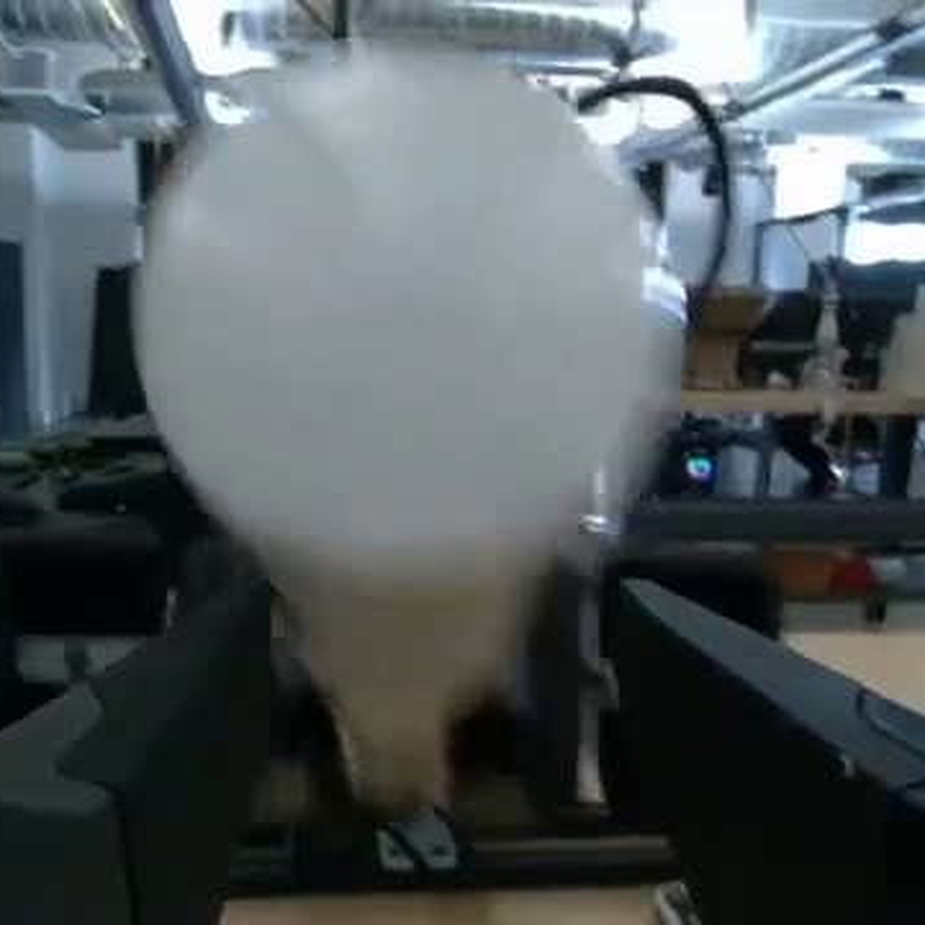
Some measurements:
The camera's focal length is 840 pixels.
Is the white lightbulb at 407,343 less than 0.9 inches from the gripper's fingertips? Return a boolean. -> false
